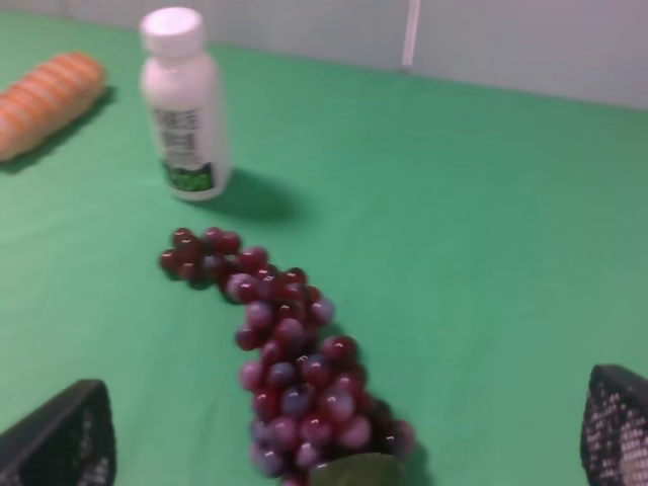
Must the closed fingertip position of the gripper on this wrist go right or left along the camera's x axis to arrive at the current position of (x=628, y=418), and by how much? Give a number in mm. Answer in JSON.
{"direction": "right", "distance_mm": 46}

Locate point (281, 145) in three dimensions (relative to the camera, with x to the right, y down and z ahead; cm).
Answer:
(-3.7, -9.7, 57.6)

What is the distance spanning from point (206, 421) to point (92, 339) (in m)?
0.105

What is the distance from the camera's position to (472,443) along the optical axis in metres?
0.379

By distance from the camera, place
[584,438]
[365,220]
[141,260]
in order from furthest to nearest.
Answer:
1. [365,220]
2. [141,260]
3. [584,438]

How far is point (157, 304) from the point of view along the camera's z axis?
1.463ft

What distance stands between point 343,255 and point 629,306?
0.216 metres

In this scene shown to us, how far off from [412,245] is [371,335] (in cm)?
9.7

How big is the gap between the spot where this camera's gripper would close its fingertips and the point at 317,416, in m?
0.218

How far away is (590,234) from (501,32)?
233 mm

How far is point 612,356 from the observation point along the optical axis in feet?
1.402

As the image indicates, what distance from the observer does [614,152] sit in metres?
0.587

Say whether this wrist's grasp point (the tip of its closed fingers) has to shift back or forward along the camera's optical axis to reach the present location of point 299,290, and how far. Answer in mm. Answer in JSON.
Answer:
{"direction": "forward", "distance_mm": 273}

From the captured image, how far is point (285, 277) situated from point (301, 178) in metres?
0.167

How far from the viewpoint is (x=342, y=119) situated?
60.7 cm

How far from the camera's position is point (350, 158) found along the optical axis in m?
0.567

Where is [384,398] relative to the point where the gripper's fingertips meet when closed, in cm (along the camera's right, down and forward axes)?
(3.6, 6.7, 27.9)

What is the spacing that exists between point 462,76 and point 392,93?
81 millimetres

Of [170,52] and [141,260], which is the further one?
[141,260]

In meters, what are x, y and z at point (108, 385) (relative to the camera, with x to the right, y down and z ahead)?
(-0.139, 0.090, 0.402)

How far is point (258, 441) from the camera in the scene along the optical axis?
0.349 meters

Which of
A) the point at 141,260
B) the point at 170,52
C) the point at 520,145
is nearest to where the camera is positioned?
the point at 170,52

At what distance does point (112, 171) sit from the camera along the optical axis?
0.539 m

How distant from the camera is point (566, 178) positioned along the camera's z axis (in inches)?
22.01

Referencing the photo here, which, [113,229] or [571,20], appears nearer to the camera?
[113,229]

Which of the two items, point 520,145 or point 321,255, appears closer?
point 321,255

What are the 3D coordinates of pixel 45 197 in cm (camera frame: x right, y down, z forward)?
(-23.1, -4.2, 51.6)
